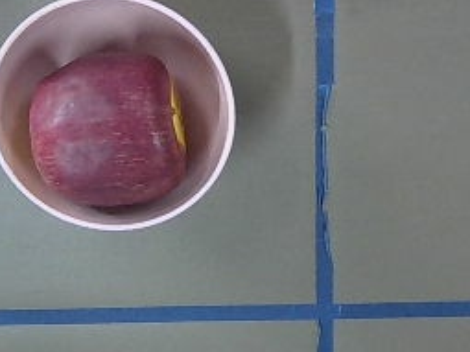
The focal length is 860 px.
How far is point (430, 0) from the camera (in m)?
0.450
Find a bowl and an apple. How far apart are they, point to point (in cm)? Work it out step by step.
Bowl: pixel (85, 24), depth ≈ 44.6 cm
Apple: pixel (105, 117), depth ≈ 39.3 cm
Gap across the image ≈ 5.0 cm
Depth gap = 44.6 - 39.3 = 5.3 cm
Total distance = √(gap across the image² + depth gap²) = √(5.0² + 5.3²) = 7.3 cm
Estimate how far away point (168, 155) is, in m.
0.401
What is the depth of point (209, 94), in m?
0.438
